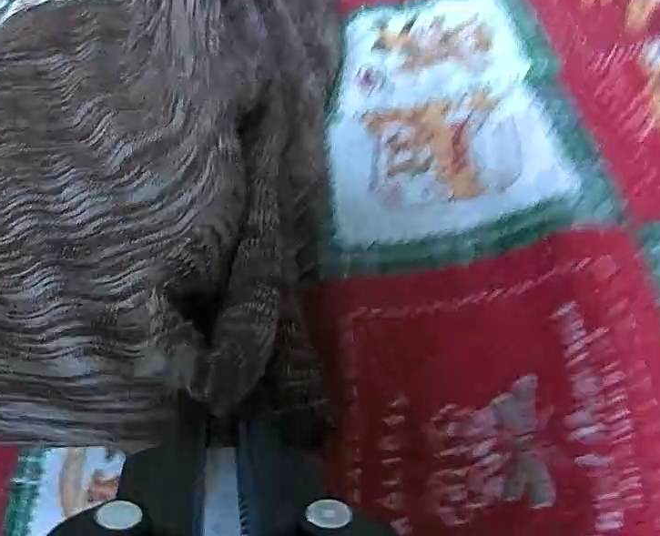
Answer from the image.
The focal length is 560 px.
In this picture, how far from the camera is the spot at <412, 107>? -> The spot at <412, 107> has a depth from the camera of 0.187 m.
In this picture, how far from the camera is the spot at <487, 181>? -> The spot at <487, 181> has a depth from the camera of 0.158 m.
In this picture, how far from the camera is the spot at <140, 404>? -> The spot at <140, 404> has a depth from the camera of 0.127 m.
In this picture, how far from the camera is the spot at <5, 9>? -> The spot at <5, 9> has a depth from the camera of 0.553 m.
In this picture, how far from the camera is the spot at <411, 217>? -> The spot at <411, 217> has a depth from the camera of 0.159 m.
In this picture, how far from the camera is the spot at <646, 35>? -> The spot at <646, 35> has a depth from the camera of 0.167 m.
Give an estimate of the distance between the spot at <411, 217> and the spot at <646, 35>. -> distance from the spot at <411, 217> to the spot at <646, 35> is roughly 0.117 m
